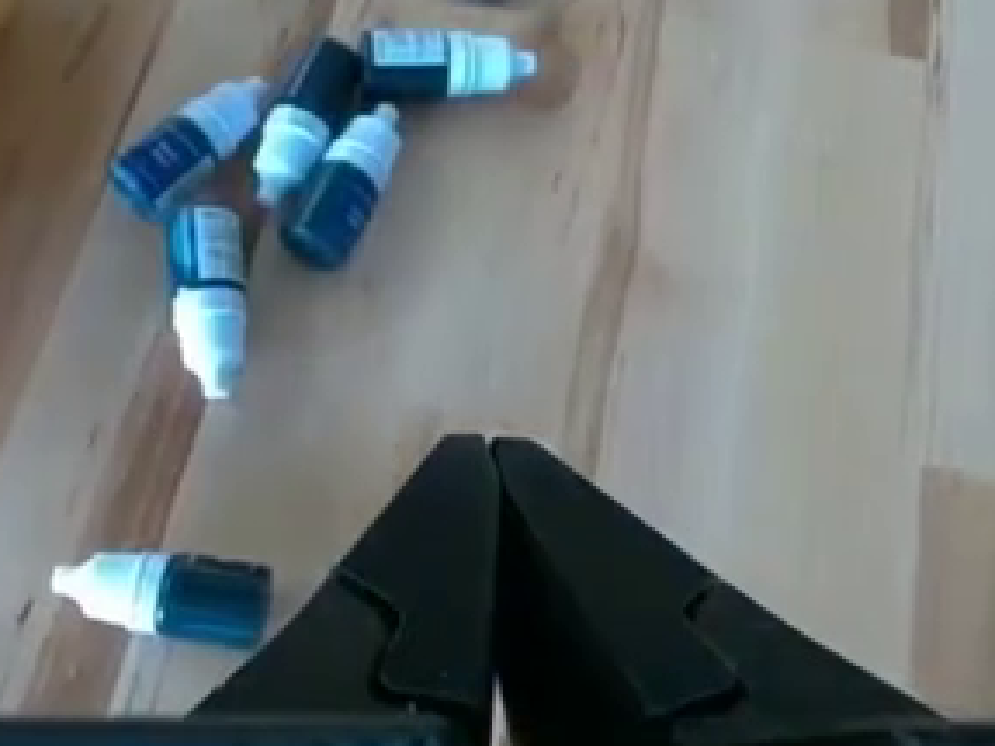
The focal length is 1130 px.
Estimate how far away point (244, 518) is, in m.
0.271
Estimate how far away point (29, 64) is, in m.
0.313
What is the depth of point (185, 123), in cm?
29.1
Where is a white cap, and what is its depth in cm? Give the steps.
Position in the image: (109, 584)
Opposite edges: (57, 593), (161, 593)
Span in the image = 161 - 57 = 104 px
Physical span ≈ 2.5 cm
Distance = focal length · physical span / span in the image = 1130 · 2.5 / 104 = 27.2 cm
